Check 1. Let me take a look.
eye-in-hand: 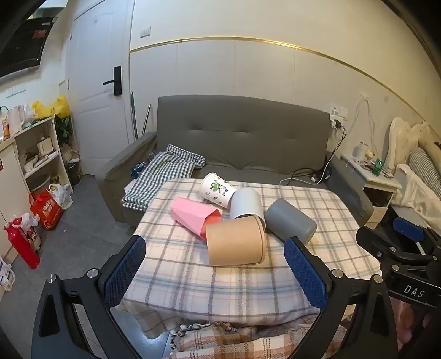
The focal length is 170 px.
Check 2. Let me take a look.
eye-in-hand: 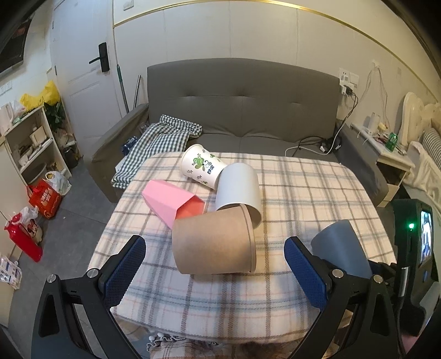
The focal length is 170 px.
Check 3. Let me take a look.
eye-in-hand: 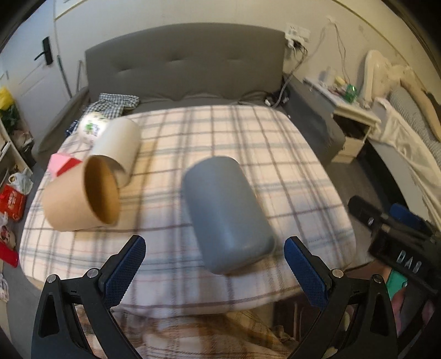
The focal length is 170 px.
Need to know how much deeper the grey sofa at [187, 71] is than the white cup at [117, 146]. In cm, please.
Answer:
approximately 53.2cm
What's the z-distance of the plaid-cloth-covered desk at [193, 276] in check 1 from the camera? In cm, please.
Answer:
approximately 26.0cm
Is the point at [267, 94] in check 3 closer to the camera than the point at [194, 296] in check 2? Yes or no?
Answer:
no
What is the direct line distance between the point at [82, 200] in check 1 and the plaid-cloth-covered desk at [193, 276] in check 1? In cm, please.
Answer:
approximately 151.0cm
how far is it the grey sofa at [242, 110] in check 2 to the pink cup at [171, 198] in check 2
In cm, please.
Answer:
approximately 79.3cm
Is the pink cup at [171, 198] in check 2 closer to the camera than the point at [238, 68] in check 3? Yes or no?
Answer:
yes
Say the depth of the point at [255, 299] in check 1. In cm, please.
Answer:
approximately 22.3cm
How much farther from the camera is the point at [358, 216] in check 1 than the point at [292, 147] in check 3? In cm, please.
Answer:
28.3cm
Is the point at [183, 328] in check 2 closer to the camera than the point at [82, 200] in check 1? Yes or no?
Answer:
yes
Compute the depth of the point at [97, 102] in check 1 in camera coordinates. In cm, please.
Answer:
approximately 111.5cm
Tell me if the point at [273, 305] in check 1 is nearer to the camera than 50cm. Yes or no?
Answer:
yes
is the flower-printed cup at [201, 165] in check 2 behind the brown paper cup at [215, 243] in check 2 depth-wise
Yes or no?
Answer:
yes
